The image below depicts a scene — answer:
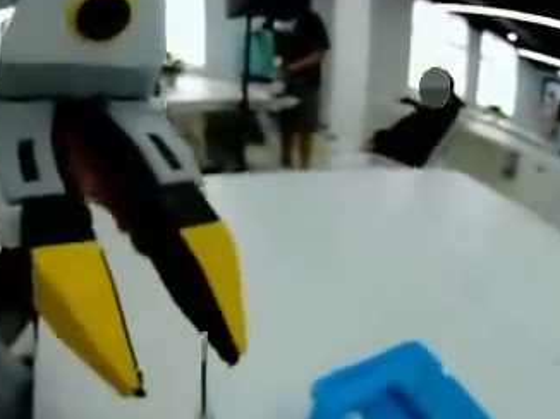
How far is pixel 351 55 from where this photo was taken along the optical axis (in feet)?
12.983

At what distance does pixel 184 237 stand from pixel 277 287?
1.125 ft

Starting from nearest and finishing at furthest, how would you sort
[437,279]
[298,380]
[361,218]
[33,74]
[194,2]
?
[33,74] < [298,380] < [437,279] < [361,218] < [194,2]

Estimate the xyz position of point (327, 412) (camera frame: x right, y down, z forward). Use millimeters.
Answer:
(41, 146, 237)

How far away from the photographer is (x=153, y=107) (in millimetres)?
158

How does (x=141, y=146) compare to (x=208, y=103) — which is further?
(x=208, y=103)

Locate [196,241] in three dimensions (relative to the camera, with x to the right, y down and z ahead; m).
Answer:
(-0.027, 0.010, 0.115)

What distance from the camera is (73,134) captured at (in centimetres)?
14.6

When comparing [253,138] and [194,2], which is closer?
[253,138]

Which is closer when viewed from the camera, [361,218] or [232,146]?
[361,218]

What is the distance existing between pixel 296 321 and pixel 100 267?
1.070 feet

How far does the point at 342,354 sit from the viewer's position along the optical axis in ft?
1.150

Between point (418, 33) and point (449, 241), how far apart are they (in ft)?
16.230

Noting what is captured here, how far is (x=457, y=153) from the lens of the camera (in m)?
3.449

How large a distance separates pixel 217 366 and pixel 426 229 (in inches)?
20.04

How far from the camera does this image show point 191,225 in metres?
0.119

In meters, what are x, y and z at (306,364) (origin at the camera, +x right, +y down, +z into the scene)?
(0.031, 0.149, 0.333)

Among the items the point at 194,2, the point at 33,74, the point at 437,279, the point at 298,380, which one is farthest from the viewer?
the point at 194,2

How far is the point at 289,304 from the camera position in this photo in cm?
41.5

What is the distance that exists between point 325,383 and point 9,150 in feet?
0.840

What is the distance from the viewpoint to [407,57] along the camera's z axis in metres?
3.985

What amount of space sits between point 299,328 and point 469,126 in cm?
317.4

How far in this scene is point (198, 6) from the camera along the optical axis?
388.5cm
